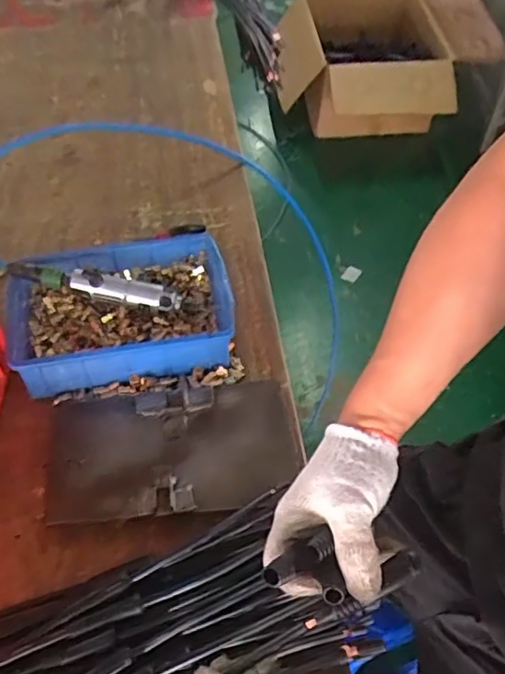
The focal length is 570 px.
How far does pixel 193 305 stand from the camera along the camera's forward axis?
80.1 centimetres

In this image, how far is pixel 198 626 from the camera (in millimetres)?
512

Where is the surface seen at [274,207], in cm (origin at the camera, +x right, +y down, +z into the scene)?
(7.2, -44.0, 207.1)

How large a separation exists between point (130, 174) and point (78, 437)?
575mm

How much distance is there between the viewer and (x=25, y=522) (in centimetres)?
63.0

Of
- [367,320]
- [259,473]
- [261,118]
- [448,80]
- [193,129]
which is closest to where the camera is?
[259,473]

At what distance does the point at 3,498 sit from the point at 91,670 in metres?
0.262

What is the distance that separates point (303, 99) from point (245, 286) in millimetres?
1896

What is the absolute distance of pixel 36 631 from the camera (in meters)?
0.505

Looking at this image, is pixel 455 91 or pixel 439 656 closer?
pixel 439 656

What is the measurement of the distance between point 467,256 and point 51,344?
55.2 cm

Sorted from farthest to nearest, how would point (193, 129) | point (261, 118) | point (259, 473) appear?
point (261, 118) → point (193, 129) → point (259, 473)

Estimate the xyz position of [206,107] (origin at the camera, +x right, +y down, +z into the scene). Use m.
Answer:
(-0.101, -0.470, 1.251)

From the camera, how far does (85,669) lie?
487 millimetres

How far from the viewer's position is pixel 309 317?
192.1 cm

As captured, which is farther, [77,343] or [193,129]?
[193,129]

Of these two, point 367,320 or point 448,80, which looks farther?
point 448,80

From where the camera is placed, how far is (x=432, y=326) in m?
0.460

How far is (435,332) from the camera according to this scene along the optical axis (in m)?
0.461

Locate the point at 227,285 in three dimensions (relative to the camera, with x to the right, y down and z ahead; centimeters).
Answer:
(-3.6, -6.7, 78.2)

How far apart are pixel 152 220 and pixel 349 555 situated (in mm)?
738

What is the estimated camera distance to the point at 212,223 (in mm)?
990

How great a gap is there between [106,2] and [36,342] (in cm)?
128.0
